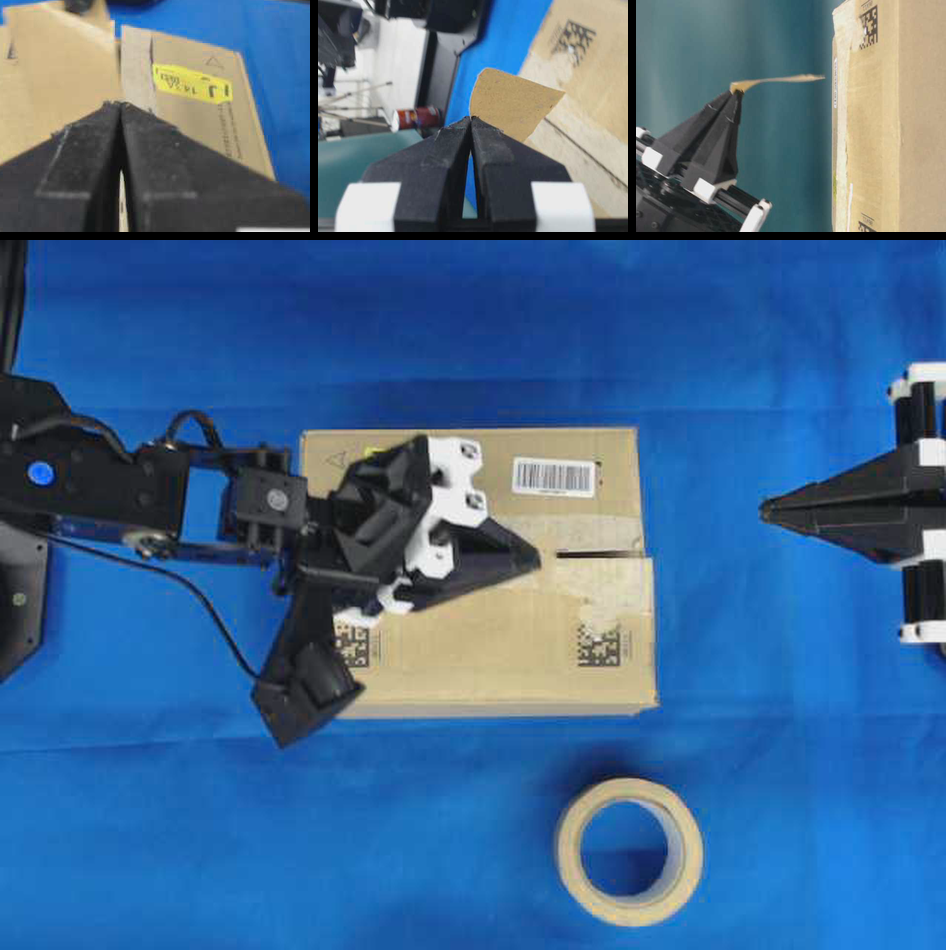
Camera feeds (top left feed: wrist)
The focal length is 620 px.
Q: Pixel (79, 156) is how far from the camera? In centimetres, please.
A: 11.4 centimetres
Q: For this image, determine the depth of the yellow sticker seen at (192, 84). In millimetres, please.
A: 455 millimetres
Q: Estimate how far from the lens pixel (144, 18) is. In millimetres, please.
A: 726 millimetres
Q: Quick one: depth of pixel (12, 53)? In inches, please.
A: 17.6 inches
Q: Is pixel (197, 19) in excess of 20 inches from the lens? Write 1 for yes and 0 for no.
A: 1
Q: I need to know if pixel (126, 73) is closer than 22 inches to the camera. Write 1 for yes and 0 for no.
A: 1
